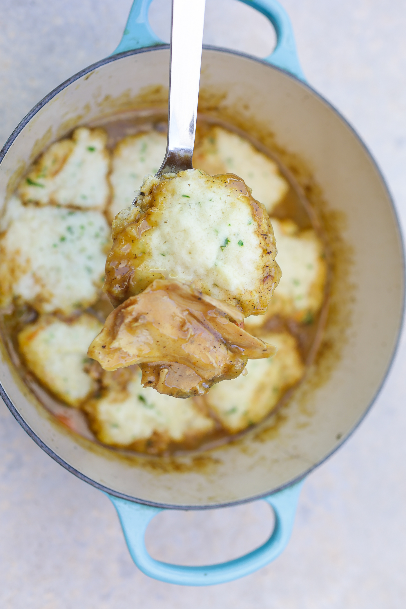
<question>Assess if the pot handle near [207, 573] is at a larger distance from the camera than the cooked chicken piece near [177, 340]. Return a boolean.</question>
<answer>true</answer>
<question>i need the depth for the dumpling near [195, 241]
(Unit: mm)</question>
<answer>301 mm</answer>
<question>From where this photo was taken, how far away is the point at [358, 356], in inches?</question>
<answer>16.7 in</answer>
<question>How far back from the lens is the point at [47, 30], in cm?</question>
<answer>39.6 cm</answer>
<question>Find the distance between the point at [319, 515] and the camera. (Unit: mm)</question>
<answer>462 mm</answer>
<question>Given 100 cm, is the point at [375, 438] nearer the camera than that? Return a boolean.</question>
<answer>true</answer>
